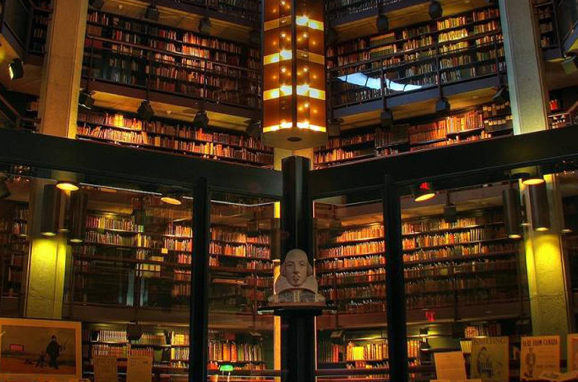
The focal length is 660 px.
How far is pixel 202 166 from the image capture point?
4.32 meters

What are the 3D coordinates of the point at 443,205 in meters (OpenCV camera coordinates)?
(1.02, 0.09, 4.34)

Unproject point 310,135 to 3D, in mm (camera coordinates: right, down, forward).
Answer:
(182, -466, 5580)

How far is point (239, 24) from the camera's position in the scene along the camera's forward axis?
39.4 feet

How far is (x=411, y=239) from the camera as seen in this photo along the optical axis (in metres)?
4.21

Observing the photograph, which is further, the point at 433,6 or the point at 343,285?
the point at 433,6

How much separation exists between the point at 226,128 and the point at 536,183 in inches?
342

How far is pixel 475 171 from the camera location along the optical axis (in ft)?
13.3

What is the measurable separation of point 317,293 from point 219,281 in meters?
0.64

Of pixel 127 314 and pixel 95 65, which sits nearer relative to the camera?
pixel 127 314

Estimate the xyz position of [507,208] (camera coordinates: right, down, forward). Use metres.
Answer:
(1.35, 0.11, 4.06)

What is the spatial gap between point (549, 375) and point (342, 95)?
28.4ft

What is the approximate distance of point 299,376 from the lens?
4165 millimetres

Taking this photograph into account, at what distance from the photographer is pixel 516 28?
33.8 feet

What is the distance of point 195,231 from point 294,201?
0.69 metres

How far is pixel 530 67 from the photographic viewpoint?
397 inches

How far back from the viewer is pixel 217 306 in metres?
4.19

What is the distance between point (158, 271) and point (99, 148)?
0.85 meters

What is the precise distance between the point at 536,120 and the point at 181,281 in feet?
23.7

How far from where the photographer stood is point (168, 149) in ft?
37.3

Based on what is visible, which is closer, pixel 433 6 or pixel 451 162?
pixel 451 162
